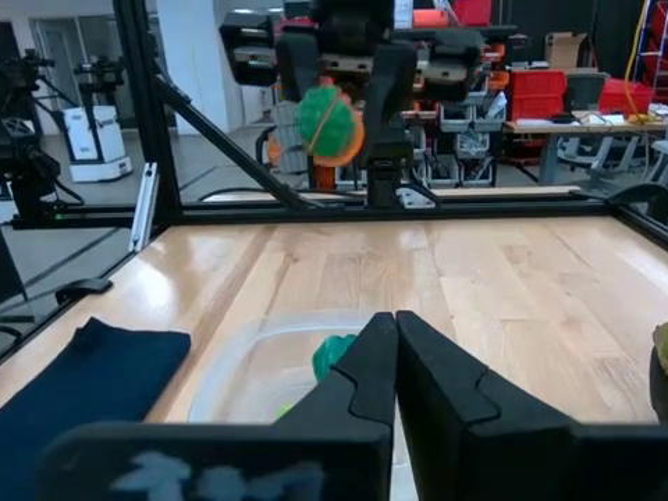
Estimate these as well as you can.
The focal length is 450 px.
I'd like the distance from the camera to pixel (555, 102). 235.3 cm.
